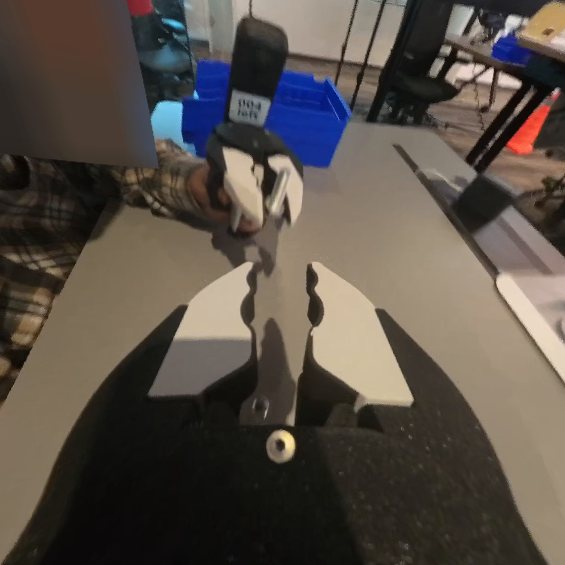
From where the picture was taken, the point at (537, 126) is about 257.0 cm away.
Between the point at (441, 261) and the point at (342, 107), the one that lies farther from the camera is the point at (342, 107).
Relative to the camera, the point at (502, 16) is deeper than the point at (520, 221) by 240.2 cm.
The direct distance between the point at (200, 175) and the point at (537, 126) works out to 399.2 cm.
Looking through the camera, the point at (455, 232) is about 42.1 cm away.
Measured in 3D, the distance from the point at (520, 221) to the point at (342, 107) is 41.3 cm.
